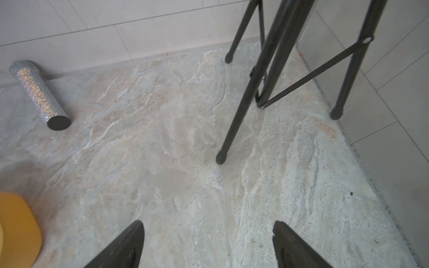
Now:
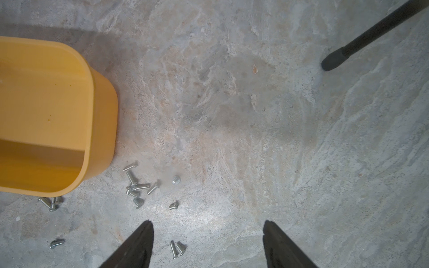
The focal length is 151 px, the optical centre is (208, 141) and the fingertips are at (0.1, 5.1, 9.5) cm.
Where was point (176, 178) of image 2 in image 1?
out of view
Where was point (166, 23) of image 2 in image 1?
[102, 166]
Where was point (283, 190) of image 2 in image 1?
out of view
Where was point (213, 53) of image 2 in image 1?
[139, 176]
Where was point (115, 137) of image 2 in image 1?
out of view
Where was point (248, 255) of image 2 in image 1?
out of view
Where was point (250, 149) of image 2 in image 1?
[183, 248]
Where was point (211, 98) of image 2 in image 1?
[142, 212]
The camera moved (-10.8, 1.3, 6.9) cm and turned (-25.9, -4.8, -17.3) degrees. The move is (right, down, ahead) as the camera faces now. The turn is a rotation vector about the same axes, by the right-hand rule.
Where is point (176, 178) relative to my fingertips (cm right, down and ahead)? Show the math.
Match in image 1: out of view, so can't triangulate
Estimated depth ≈ 23.2 cm
Right of the camera ≈ -4.9 cm
Down from the camera ≈ 5.4 cm
Offset = (right, down, depth) − fingertips = (-4.9, 5.4, 23.2) − (0.1, 5.1, 9.5) = (-5.0, 0.3, 13.7) cm
Would closing now pinch that exact spot? no
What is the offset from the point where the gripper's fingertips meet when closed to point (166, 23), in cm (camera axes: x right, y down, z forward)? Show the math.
Match in image 1: (102, 166)
Lens distortion: small
With the camera's turn undone = (102, 166) rotated by (25.9, 4.8, 17.3) degrees = (121, 65)
Disparity in x = 121 − 166 = -45 px
Pixels from centre = 121 − 208 = -87 px
Depth = (focal length × move right − pixels from centre × move ahead) / disparity = (151 × (-10.8) − (-87) × 6.9) / (-45) = (-1630.8 − (-600.3)) / (-45) = -1030.5 / (-45) = 22.9 cm
Right of the camera ≈ -6.3 cm
Down from the camera ≈ -16.9 cm
Offset = (right, down, depth) − fingertips = (-6.3, -16.9, 22.9) − (0.1, 5.1, 9.5) = (-6.4, -22.0, 13.4) cm
Would closing now pinch that exact spot? no
